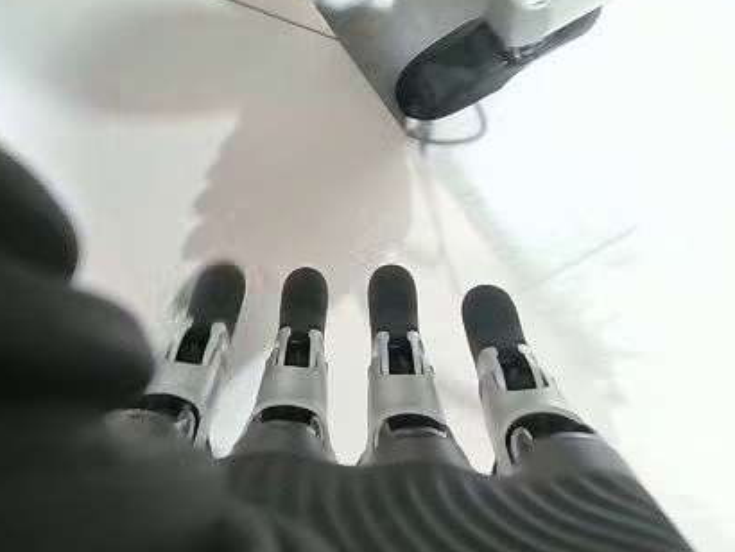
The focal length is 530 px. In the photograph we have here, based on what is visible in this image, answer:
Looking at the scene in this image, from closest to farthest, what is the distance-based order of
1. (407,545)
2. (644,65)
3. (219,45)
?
(407,545) → (219,45) → (644,65)

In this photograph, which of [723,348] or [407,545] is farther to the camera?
[723,348]

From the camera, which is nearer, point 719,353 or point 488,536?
point 488,536

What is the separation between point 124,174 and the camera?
14.8cm

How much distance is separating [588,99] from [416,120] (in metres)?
0.15

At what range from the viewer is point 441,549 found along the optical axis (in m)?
0.06

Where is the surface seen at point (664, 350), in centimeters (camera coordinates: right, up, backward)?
(28.9, -7.4, -56.3)

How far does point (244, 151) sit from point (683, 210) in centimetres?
45.7

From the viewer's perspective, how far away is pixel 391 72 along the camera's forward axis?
549mm

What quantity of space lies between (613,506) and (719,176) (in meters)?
0.54

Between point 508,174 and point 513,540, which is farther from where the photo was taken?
point 508,174

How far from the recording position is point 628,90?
51.3 centimetres

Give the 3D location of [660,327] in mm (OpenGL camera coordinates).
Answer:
(283, -50, -558)

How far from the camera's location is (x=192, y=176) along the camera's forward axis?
0.18 meters

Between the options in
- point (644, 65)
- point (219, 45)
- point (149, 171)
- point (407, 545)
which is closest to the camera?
point (407, 545)

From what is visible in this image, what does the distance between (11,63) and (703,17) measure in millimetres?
540

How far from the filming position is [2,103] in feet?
0.39

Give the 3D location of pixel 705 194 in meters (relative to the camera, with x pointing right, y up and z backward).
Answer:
(0.301, 0.073, -0.523)

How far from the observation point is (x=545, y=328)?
0.58 metres

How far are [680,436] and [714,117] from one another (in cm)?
31.0

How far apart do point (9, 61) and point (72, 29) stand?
0.04 m

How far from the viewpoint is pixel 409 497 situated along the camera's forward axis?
69 millimetres

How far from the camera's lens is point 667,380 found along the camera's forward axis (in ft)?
1.87
